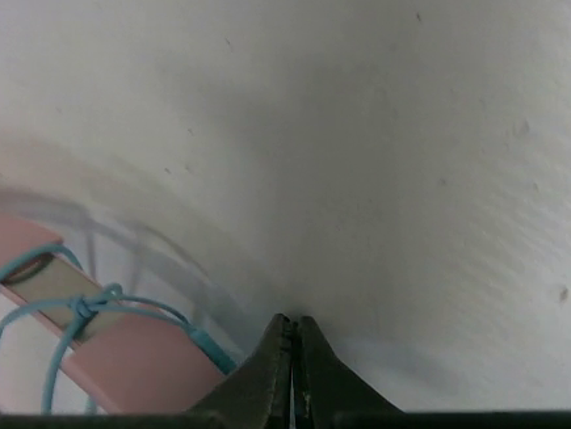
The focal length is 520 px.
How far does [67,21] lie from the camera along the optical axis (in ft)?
0.40

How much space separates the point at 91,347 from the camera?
0.409 ft

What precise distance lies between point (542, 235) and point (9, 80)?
13.5cm

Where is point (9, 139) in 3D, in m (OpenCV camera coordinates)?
(-0.077, -0.021, 0.147)

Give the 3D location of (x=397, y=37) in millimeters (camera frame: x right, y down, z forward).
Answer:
(21, -34, 100)

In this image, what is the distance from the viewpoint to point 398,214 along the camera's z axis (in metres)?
0.12

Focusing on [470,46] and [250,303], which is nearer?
[470,46]

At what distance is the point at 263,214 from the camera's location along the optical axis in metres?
0.13

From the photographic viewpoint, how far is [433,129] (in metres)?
0.11

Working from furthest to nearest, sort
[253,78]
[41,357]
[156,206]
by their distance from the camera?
1. [41,357]
2. [156,206]
3. [253,78]

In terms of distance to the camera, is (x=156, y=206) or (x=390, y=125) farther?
(x=156, y=206)

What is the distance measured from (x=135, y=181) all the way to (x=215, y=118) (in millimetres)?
32

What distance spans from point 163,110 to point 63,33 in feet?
0.09

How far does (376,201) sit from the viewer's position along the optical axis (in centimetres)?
11.8

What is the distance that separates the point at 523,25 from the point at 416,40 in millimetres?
19

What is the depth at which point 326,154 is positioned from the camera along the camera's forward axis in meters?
0.12

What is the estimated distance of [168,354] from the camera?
0.434 feet

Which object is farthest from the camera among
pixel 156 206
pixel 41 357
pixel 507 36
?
pixel 41 357

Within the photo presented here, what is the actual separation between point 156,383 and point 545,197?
0.323 feet

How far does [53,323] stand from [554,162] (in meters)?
0.12

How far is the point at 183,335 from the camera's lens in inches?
5.45

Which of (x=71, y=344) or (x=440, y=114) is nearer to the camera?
(x=440, y=114)

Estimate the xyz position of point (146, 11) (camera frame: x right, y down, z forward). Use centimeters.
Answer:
(-3.0, -4.4, 11.4)
